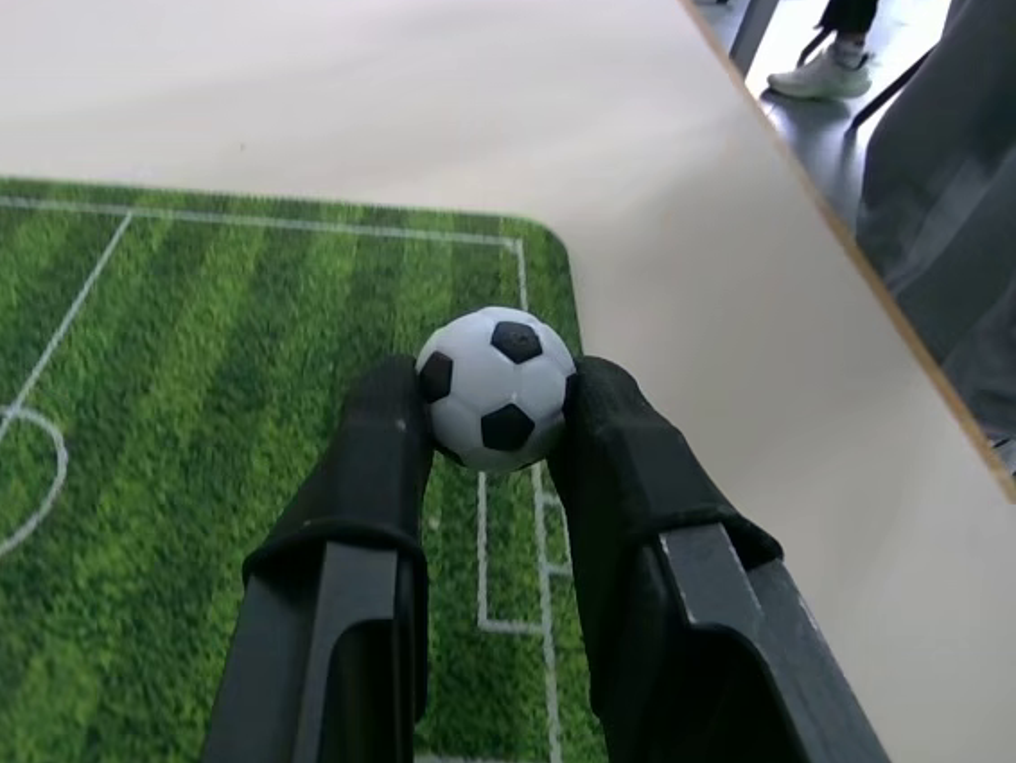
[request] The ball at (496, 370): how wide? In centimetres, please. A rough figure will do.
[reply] 2 cm
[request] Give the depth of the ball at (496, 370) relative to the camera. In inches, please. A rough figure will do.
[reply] 4 in
